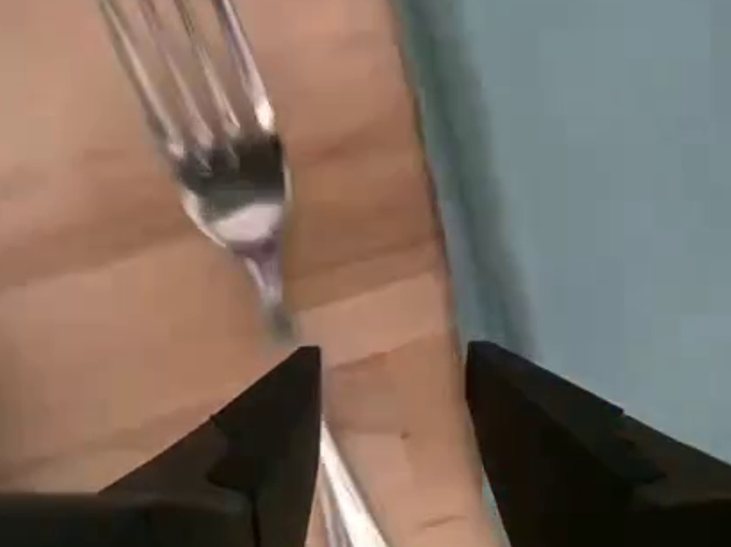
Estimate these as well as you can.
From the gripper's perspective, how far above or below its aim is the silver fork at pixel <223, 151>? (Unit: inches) up by 1.4
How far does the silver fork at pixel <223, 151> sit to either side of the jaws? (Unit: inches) left by 1.5
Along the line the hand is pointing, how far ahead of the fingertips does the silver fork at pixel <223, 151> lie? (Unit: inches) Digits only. 1.7
